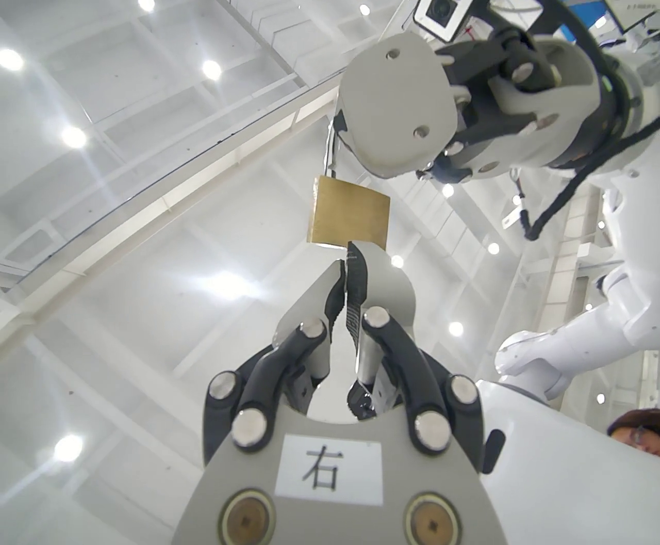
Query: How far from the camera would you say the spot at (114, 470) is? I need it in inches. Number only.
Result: 141.6
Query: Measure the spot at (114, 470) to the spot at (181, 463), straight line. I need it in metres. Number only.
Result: 1.083
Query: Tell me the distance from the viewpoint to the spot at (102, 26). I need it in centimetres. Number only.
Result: 375.4
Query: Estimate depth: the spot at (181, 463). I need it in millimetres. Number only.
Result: 3989
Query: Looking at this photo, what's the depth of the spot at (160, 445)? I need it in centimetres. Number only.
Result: 390.1
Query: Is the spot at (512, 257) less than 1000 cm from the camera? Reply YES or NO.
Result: YES.
